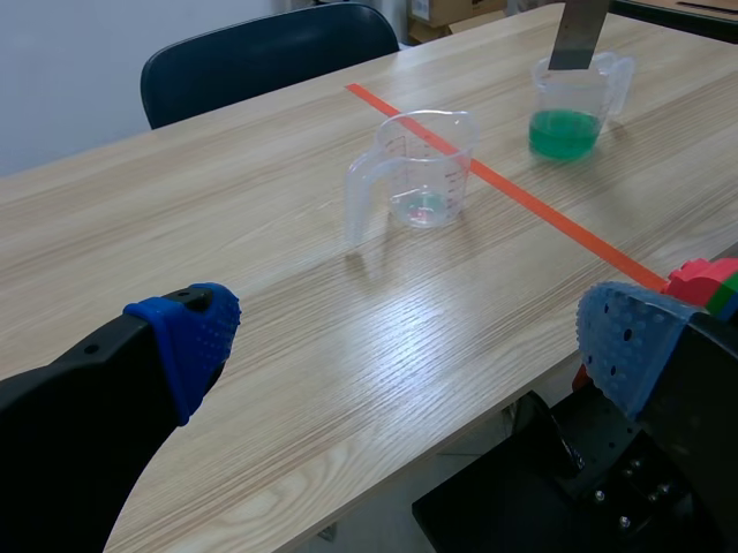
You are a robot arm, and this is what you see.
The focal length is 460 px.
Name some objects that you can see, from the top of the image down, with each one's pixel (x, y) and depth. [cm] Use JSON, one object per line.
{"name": "cardboard box", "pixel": [420, 32], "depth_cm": 248.8}
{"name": "black chair", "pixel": [211, 70], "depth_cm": 68.6}
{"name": "clear plastic measuring cup", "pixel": [573, 106], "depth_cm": 46.7}
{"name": "clear plastic measuring cup", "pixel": [423, 159], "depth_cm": 45.2}
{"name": "orange tape strip", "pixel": [608, 252], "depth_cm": 40.4}

